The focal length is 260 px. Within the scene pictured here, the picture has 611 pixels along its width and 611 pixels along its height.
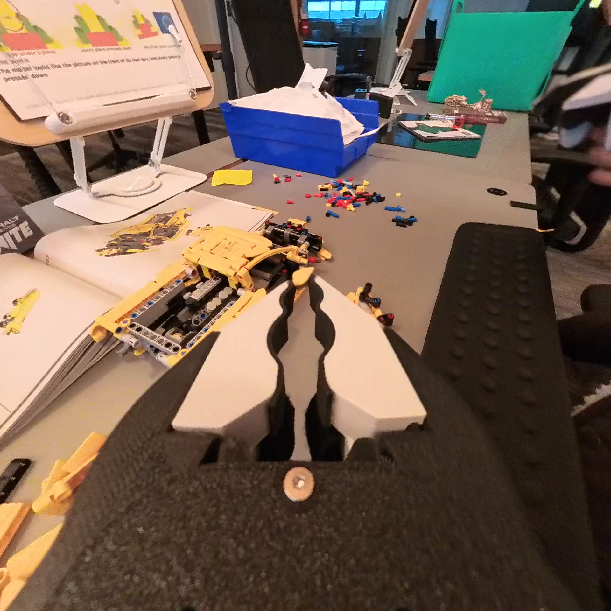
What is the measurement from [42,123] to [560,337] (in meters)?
0.63

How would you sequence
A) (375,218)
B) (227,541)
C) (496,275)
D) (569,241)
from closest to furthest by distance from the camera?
(227,541)
(496,275)
(375,218)
(569,241)

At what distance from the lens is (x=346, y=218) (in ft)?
1.37

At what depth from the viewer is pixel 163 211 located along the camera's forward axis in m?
0.42

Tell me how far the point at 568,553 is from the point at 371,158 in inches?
26.79

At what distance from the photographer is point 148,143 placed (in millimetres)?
2714

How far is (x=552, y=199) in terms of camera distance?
1.04 meters

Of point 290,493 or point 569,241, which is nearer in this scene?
point 290,493

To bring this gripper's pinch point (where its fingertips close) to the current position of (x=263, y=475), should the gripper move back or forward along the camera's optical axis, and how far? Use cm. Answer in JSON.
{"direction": "back", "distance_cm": 10.2}

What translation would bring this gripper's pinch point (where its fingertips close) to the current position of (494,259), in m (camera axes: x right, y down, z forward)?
(0.225, -0.040, 0.153)

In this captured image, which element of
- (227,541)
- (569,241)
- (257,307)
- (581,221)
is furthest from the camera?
(569,241)

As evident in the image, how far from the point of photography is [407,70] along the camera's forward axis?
8.705 feet

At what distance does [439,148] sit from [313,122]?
1.340 ft

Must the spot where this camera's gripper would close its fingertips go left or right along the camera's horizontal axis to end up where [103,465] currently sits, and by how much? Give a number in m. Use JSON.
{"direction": "left", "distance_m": 0.044}

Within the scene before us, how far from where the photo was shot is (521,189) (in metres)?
0.50

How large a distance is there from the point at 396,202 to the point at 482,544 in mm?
488

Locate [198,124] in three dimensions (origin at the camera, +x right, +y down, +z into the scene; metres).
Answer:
(-0.875, -1.481, 2.095)

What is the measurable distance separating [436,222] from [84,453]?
484mm

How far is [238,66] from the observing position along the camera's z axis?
12.927ft

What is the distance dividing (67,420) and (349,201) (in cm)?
45.0

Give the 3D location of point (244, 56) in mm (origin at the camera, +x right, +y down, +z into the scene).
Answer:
(-967, -3965, 4087)

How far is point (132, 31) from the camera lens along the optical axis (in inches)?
13.86

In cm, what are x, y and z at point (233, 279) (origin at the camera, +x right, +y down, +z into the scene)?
(-6.3, -2.3, 22.3)

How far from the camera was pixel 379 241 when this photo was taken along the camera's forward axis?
37.0 centimetres

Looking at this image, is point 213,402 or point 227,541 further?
point 213,402

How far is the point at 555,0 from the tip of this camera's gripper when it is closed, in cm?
642.6

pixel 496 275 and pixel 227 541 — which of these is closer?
pixel 227 541
